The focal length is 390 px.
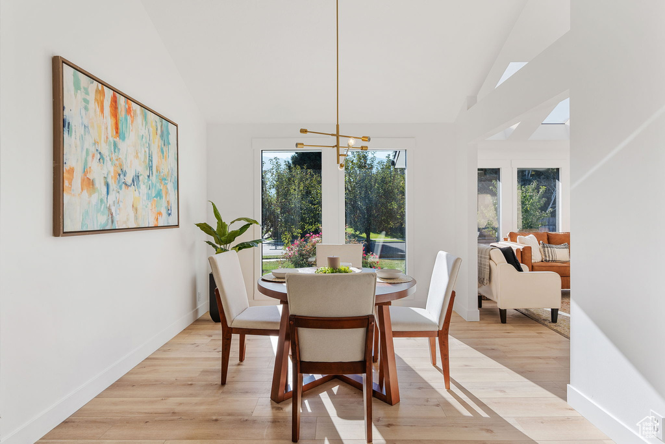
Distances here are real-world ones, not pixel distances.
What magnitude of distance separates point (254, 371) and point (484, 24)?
3.63 metres

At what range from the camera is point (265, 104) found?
459 cm

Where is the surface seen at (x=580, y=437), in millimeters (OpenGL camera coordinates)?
(1325, -1153, -2072)

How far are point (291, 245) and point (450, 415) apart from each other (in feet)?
10.0

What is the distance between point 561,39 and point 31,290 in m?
3.54

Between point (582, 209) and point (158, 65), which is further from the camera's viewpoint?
point (158, 65)

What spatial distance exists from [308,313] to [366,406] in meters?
0.59

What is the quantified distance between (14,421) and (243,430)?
114 centimetres

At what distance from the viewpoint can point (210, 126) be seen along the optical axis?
4.90m

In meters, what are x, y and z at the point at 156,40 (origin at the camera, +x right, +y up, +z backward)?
(-1.60, 1.65, -3.52)

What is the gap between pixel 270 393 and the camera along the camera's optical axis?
2.60 meters

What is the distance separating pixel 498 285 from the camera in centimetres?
423

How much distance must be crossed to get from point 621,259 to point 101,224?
124 inches

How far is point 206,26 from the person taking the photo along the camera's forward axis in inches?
141

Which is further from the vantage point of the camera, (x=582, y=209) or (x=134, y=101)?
(x=134, y=101)

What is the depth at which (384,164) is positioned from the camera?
4.97 meters

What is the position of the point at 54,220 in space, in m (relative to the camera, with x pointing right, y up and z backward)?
(-1.61, 0.01, -2.24)

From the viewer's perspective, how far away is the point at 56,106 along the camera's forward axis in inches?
88.0

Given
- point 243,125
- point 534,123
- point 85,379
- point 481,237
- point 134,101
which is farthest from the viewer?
point 481,237

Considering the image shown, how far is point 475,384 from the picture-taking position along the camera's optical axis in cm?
272

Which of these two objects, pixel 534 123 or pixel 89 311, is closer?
pixel 89 311

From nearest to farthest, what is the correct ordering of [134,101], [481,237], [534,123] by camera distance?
[134,101], [534,123], [481,237]

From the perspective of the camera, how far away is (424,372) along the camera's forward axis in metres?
2.93
